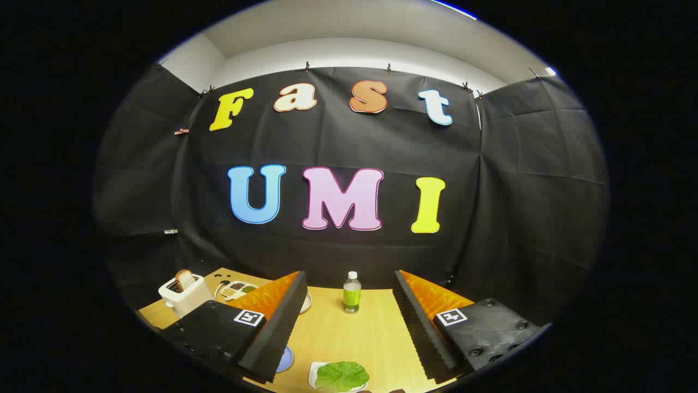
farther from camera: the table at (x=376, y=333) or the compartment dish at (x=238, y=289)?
The compartment dish

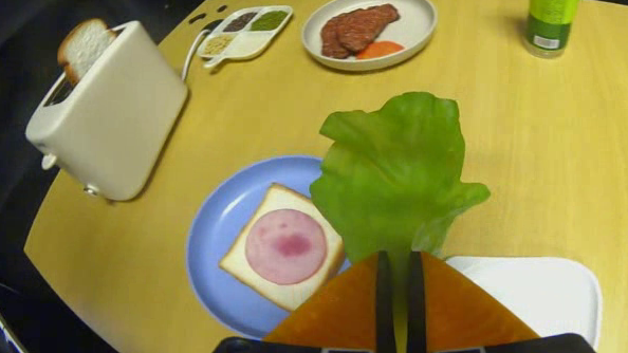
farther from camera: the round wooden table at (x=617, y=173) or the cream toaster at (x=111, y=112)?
The cream toaster

